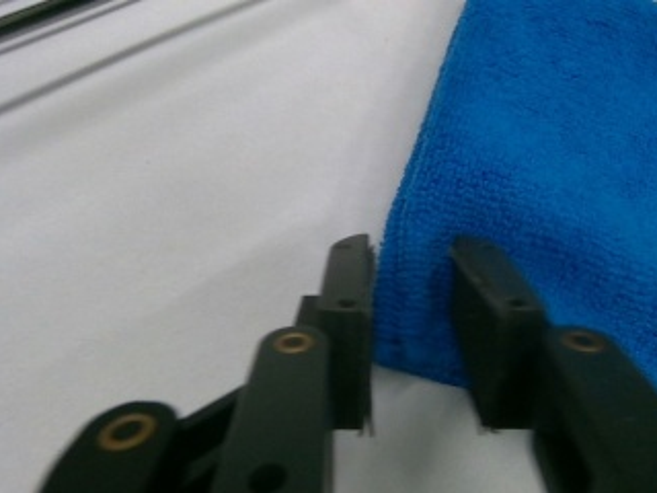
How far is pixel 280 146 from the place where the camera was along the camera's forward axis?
0.14 meters

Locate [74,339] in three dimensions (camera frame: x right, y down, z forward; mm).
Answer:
(-62, 23, 115)

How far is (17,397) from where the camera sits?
109mm

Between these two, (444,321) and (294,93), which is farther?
(294,93)

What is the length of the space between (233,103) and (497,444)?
0.414 ft

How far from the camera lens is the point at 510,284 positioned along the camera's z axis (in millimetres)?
78

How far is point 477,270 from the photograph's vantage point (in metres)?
0.09

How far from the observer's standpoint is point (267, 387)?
0.06 meters

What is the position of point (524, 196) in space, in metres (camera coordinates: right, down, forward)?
(0.047, -0.012, 0.103)

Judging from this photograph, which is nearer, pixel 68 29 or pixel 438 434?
pixel 438 434

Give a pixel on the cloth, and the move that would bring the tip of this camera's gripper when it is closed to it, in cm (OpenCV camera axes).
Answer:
(598, 185), offset (5.5, -2.4, 0.4)

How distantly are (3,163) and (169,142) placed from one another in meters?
0.04

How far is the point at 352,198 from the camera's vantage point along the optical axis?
0.14m

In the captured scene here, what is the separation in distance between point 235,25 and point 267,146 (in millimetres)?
51

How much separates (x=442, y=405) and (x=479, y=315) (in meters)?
0.04

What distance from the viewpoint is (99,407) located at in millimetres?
109

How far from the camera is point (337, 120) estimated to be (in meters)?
0.15

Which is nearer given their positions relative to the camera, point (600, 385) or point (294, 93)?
point (600, 385)
